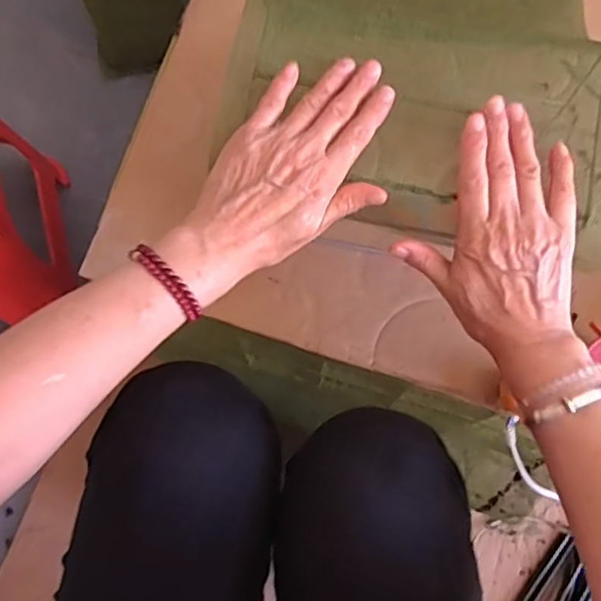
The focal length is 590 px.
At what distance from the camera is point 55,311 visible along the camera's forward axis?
1.158 ft

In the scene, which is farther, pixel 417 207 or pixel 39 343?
pixel 417 207

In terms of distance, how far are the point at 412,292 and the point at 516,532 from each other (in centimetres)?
44.7

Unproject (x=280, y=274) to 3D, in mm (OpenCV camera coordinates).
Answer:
(-18, -22, 537)

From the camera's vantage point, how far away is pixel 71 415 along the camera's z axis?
1.152 feet

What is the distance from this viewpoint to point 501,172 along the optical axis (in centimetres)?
39.5

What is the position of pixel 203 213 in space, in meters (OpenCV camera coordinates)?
(-0.063, -0.055, 0.394)

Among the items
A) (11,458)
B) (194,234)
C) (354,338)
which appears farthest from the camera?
(354,338)

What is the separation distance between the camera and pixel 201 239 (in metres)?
0.385

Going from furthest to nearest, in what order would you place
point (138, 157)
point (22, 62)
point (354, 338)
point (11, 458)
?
point (22, 62), point (138, 157), point (354, 338), point (11, 458)

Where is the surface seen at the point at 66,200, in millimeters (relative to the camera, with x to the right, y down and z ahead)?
(-372, -155, 965)

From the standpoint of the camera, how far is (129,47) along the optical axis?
959mm

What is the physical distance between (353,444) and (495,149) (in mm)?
216

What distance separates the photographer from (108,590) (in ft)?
1.326

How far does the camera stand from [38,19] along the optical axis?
1.029m

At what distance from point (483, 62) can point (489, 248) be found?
27.5 centimetres

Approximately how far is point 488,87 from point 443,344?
257 millimetres

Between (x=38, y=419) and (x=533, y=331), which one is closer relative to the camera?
(x=38, y=419)

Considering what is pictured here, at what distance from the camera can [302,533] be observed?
0.394m

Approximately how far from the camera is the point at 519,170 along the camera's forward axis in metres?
0.398

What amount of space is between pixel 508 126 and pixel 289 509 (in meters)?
0.298

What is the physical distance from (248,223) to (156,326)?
90 mm

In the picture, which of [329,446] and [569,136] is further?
[569,136]
